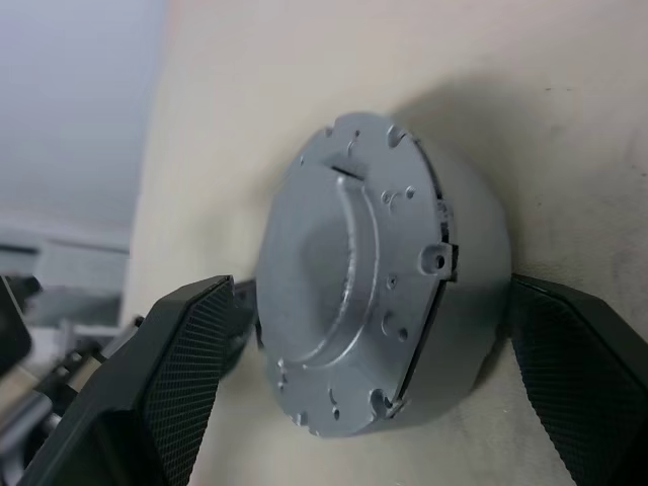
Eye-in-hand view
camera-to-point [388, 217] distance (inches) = 3.6
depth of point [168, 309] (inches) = 3.0
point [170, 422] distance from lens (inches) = 2.5
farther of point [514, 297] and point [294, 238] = point [294, 238]
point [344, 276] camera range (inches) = 3.6
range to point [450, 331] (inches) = 3.2
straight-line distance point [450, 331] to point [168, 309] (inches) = 2.2
